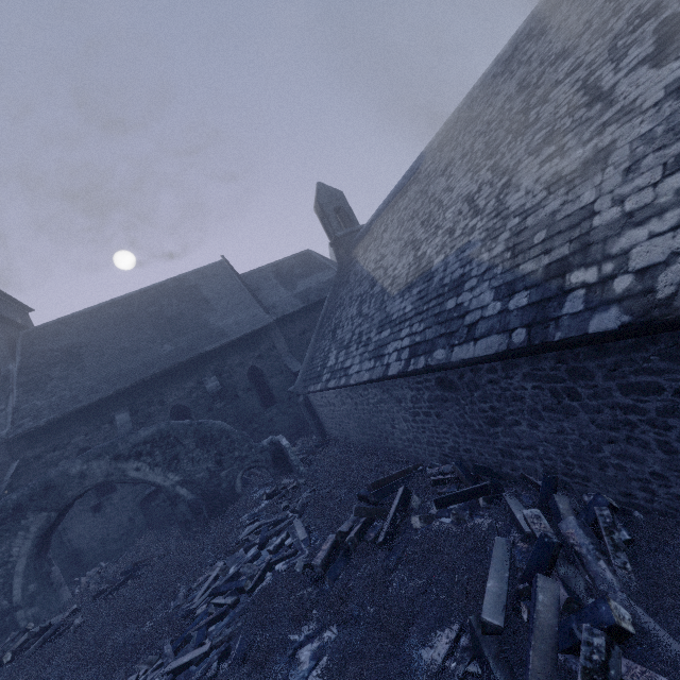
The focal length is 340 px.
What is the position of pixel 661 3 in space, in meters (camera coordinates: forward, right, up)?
(4.64, 4.39, 4.59)

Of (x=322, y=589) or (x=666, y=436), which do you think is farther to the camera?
(x=322, y=589)

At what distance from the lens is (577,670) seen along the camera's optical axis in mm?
3082

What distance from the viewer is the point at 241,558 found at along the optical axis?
31.1 feet

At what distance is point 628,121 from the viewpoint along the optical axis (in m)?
4.31

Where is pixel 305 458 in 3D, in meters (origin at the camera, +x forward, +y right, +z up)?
(14.58, -1.48, -5.08)

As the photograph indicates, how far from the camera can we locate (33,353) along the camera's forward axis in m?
18.6

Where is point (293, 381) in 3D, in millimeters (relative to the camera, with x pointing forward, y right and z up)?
(19734, -2683, -2436)

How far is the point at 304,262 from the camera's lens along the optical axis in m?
24.8

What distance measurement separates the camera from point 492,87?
9.23 metres

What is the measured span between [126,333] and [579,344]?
21621 mm

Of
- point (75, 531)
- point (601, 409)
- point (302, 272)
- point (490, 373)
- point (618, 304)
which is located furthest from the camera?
point (302, 272)

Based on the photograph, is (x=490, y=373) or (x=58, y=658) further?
(x=58, y=658)

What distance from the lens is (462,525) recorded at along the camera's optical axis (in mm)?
5840

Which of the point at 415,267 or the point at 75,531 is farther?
the point at 75,531

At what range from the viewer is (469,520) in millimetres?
6141

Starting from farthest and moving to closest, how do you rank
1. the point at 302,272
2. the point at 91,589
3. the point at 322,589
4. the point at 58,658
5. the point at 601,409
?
the point at 302,272
the point at 91,589
the point at 58,658
the point at 322,589
the point at 601,409

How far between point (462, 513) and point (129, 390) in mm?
16930

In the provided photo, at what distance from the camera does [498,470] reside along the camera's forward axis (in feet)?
21.3

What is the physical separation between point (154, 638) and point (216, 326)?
1473 cm

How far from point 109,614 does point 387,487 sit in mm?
8415

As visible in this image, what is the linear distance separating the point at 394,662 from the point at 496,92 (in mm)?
11824

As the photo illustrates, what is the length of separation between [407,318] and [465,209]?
9.07 ft
